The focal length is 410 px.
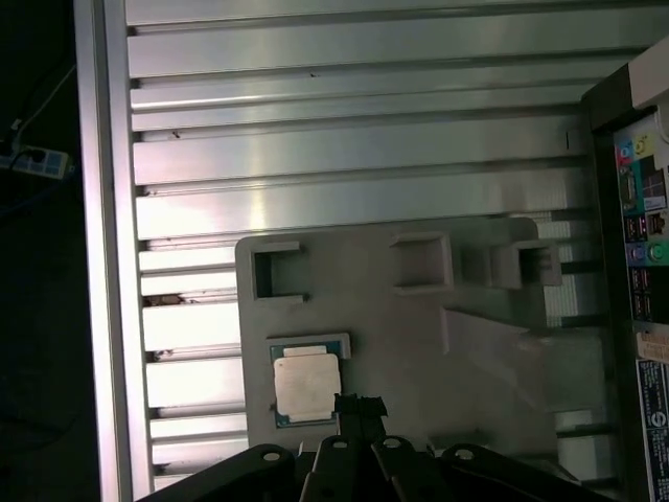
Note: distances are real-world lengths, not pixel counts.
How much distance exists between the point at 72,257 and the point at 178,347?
3.280 feet

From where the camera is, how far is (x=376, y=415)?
0.471ft

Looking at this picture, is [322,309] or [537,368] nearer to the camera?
[537,368]

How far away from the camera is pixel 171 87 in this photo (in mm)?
301

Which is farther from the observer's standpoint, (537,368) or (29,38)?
(29,38)

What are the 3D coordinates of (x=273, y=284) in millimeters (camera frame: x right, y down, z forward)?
(-43, 20, 291)

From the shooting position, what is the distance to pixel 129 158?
29.8 centimetres

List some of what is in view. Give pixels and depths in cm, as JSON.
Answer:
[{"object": "ribbed aluminium table", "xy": [345, 158], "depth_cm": 30.2}, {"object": "cpu", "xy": [307, 385], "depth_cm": 27.4}]

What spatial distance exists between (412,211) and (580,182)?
129mm

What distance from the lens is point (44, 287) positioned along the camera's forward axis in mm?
1095

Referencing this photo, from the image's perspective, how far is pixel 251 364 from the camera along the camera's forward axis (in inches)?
11.31

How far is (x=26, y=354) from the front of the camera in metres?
1.089

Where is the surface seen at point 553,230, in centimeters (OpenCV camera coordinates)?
(16.2, -1.9, 30.4)

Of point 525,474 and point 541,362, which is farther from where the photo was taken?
point 541,362

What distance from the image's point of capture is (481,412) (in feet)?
0.957

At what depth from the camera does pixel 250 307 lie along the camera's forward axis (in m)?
0.290

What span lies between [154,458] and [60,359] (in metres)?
1.012

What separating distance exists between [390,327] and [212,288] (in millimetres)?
130
